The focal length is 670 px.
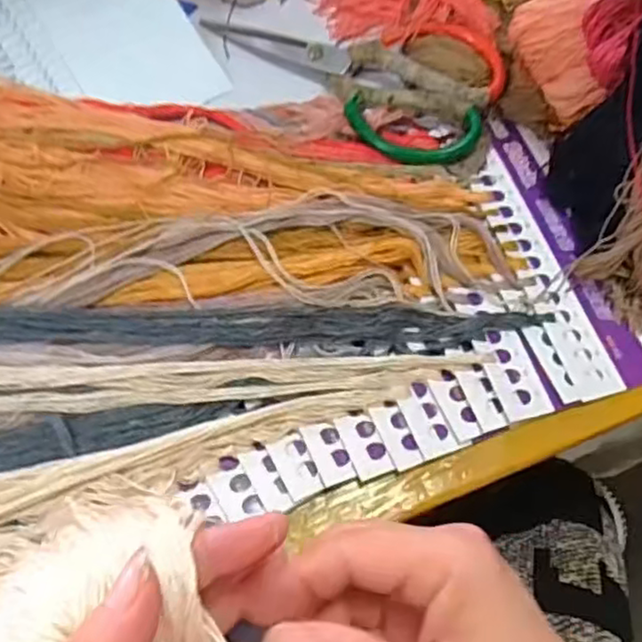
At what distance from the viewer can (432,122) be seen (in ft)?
1.50

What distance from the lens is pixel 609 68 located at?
14.82 inches

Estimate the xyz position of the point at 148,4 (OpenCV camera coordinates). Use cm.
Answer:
(-12.5, -22.8, 47.9)

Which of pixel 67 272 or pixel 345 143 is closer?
pixel 67 272

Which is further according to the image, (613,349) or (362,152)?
(362,152)

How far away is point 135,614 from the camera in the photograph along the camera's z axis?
6.08 inches

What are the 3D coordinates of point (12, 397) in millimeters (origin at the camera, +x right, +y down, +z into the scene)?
(-165, 41, 357)

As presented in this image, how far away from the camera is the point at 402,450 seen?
36.6cm

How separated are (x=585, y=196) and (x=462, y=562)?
0.31 m

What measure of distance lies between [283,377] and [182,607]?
198mm

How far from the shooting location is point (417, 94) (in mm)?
452

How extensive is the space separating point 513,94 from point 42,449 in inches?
14.61

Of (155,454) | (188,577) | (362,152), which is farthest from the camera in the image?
(362,152)

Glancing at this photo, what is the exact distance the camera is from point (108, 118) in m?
0.45

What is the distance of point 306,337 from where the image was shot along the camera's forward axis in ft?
1.26

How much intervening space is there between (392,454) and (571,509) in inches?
10.03

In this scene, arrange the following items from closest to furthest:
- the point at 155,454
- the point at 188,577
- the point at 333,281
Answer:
the point at 188,577
the point at 155,454
the point at 333,281

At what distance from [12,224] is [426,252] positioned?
0.833 feet

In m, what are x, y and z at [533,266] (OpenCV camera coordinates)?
(0.133, -0.034, 0.416)

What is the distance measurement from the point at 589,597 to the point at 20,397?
1.292ft

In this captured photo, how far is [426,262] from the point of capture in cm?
39.9

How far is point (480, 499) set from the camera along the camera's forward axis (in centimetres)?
55.3

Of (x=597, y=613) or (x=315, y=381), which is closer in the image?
(x=315, y=381)
